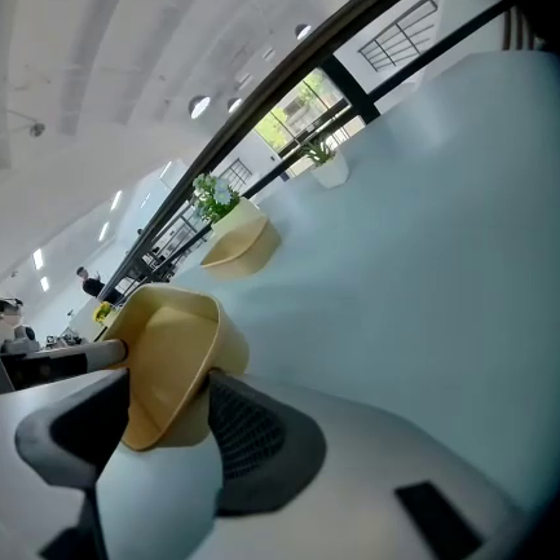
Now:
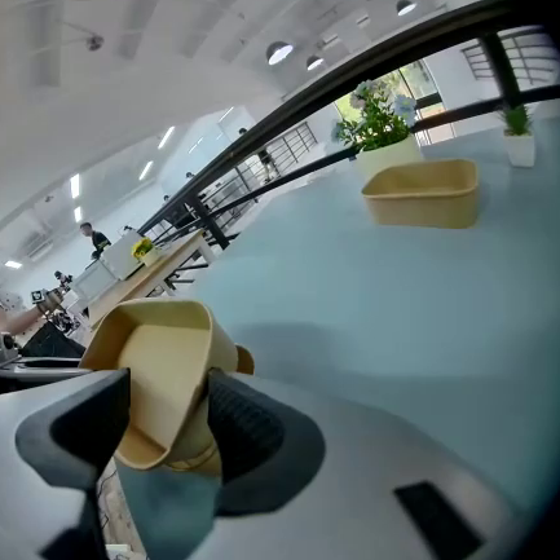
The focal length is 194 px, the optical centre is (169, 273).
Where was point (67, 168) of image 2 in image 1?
[29, 245]
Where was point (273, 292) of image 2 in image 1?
hidden
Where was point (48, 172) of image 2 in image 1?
[11, 251]
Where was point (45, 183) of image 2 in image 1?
[11, 261]
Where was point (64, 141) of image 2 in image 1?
[22, 220]
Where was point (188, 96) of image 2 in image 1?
[128, 161]
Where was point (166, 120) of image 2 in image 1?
[112, 187]
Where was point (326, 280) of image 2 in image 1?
hidden
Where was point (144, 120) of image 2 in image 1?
[92, 191]
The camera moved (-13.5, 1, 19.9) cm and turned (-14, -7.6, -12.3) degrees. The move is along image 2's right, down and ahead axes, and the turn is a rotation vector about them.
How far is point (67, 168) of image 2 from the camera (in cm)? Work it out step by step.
Match in image 1: (29, 245)
Lens distortion: too large to triangulate
Depth ≈ 209.8 cm
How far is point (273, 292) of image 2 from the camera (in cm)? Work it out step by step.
Match in image 1: hidden, so can't triangulate
Depth ≈ 25.9 cm
